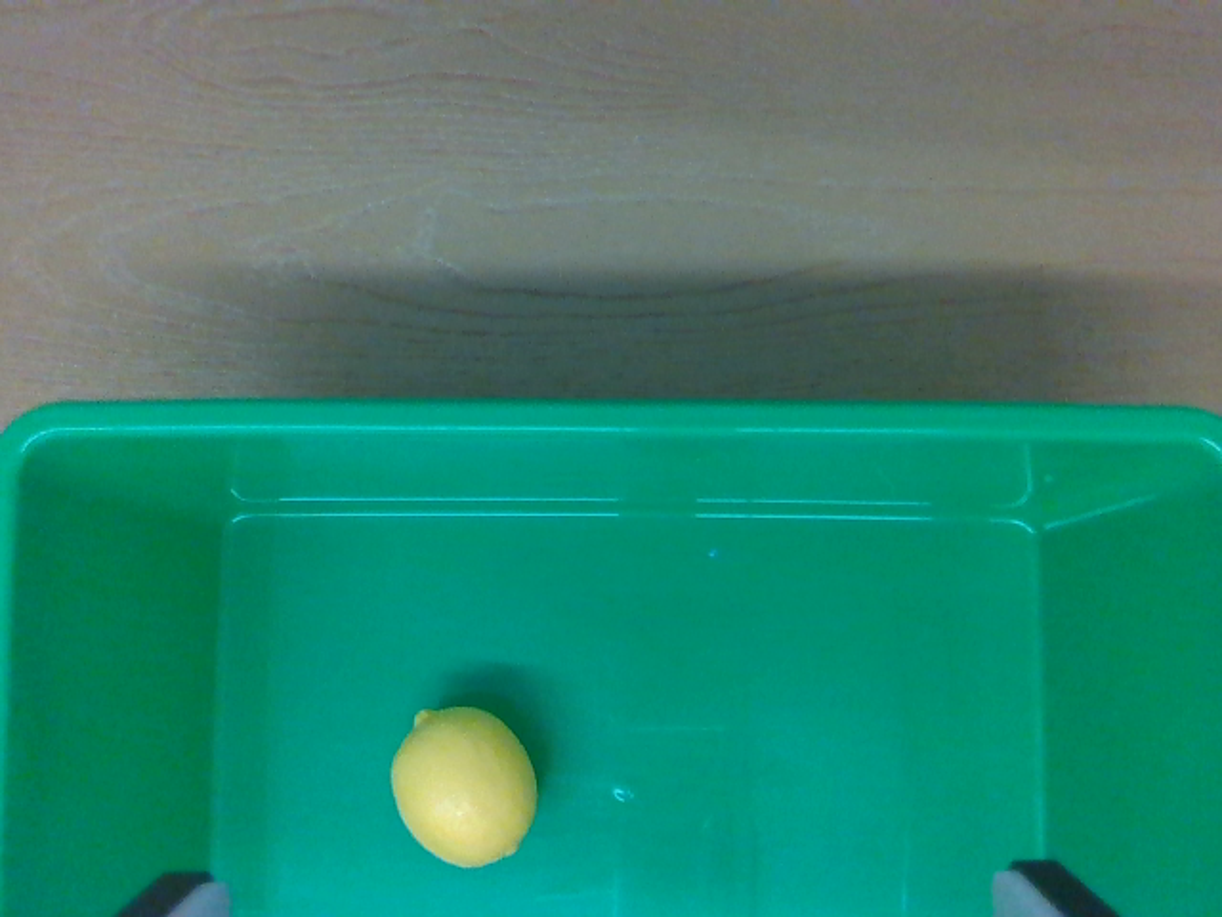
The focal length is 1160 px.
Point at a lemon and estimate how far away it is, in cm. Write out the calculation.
Position in the image: (464, 788)
Edge pixels: (463, 707), (463, 866)
Span in the image = 866 - 707 = 159 px
True span ≈ 5.8 cm
Depth = focal length · true span / span in the image = 1160 · 5.8 / 159 = 42.3 cm
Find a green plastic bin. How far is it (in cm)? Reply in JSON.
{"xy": [816, 660], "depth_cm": 48.7}
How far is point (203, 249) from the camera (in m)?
0.513
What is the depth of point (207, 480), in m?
0.450
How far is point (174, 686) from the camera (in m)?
0.465
